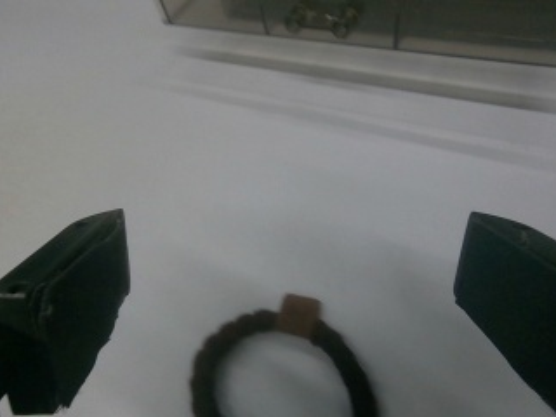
Operator: is the spot at (457, 332) nearer to camera compared to the spot at (544, 367)
Robot: no
Operator: If I'm looking through this camera, how far away is the spot at (275, 304)? I need it in mm. Just the number.
Robot: 152
Operator: Checking: how far is the spot at (355, 275) from my camera right now? I need it in mm. Just the number.
Robot: 155
Operator: Let me know the depth of the spot at (219, 304). I need it in mm. Just the number.
Robot: 155
Operator: Has the spot at (190, 310) got more than 70 mm of space between it and the camera?
Robot: yes
Operator: The spot at (358, 320) — depth? I need it in mm. Just the number.
Robot: 144
Operator: Judging from the image, how far is the spot at (358, 320) from the spot at (190, 310)? I need it in mm. Just the number.
Robot: 68
